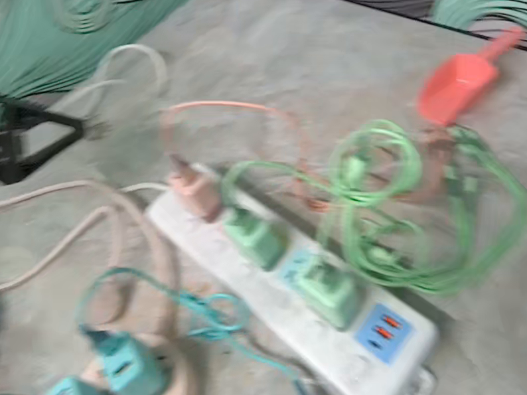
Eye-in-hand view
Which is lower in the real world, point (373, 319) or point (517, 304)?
point (517, 304)
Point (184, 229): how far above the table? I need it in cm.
3.0 centimetres
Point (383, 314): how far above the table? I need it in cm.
3.0 centimetres
